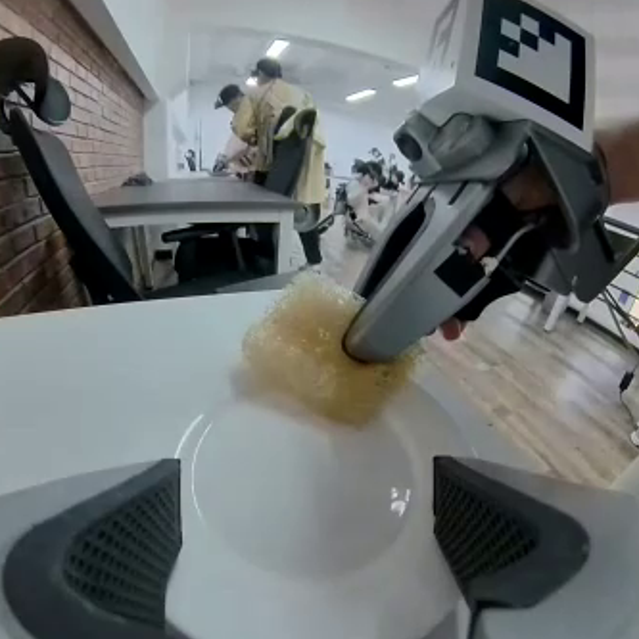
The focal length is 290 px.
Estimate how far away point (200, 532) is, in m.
0.089
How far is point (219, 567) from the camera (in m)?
0.078
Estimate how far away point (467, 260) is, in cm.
11.4
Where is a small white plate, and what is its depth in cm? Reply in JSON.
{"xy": [302, 494], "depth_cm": 11.0}
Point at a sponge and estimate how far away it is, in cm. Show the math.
Position in the image: (309, 350)
Edge pixels: (269, 309), (382, 407)
Span in the image = sqrt((382 - 269)**2 + (407 - 309)**2) = 150 px
Actual span ~ 8.2 cm
Distance = focal length * actual span / span in the image = 290 * 8.2 / 150 = 15.9 cm
